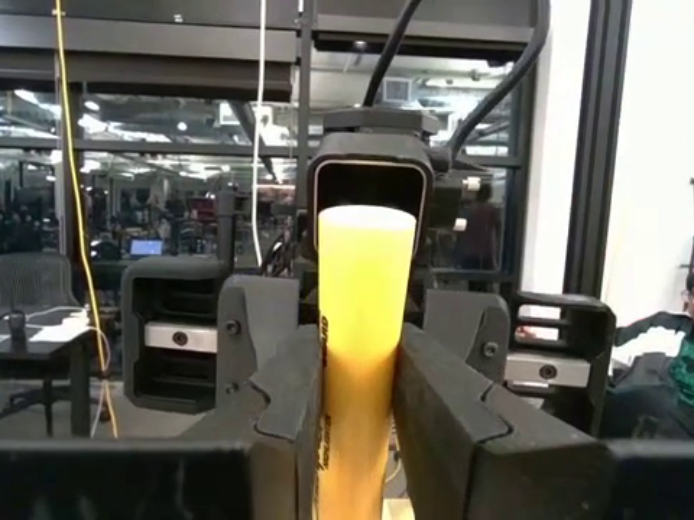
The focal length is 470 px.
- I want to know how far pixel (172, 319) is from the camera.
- About 8.5 in.
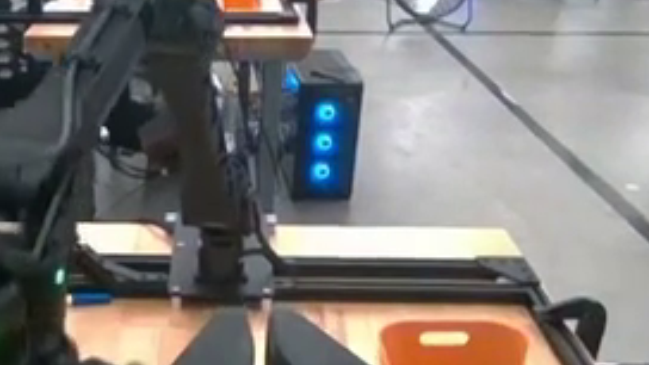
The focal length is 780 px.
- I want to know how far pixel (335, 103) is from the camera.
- About 108.9 in.
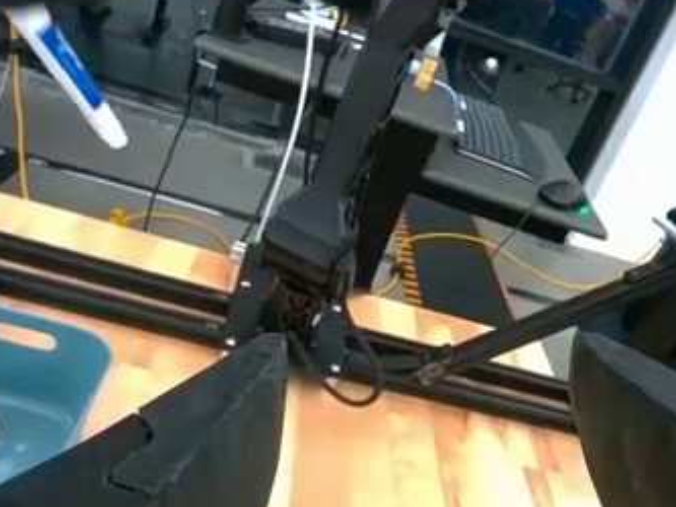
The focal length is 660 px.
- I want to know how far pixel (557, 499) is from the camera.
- About 24.6 in.
